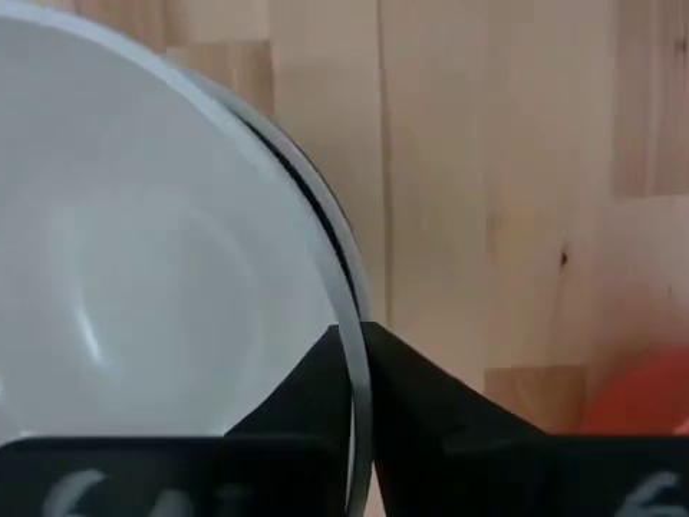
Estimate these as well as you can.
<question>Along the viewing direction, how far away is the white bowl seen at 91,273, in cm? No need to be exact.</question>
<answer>13</answer>
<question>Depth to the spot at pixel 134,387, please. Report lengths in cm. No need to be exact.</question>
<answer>14</answer>
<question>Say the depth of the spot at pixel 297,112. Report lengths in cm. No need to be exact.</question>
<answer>19</answer>
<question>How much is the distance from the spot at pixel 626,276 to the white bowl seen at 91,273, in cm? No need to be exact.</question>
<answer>21</answer>
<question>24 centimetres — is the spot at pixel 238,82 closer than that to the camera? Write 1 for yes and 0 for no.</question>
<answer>1</answer>
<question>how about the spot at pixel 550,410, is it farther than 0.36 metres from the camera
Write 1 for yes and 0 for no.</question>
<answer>0</answer>
